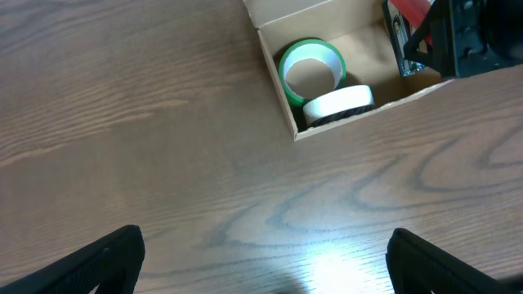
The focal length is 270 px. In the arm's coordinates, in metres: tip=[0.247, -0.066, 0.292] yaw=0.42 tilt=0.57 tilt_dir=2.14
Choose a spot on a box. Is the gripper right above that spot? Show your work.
Box: at (344, 21)
Where the gripper would land: (280, 191)
Error right in the image ~ 0.089 m
Error up in the image ~ 0.238 m
Image right, in the arm's axes = (cos(yaw), sin(yaw)) = (cos(0.42), sin(0.42)) = (0.913, 0.408)
Image up, in the arm's axes = (-sin(yaw), cos(yaw)) = (-0.408, 0.913)
Move = error right * image right + error up * image up = 0.089 * (0.913, 0.408) + 0.238 * (-0.408, 0.913) = (-0.016, 0.254) m
New position = tip + move = (0.247, -0.066) + (-0.016, 0.254) = (0.231, 0.188) m
Length of the move = sqrt((-0.016)**2 + 0.254**2) = 0.255 m
Lined up (within 0.02 m)? 0.255 >= 0.02, so no
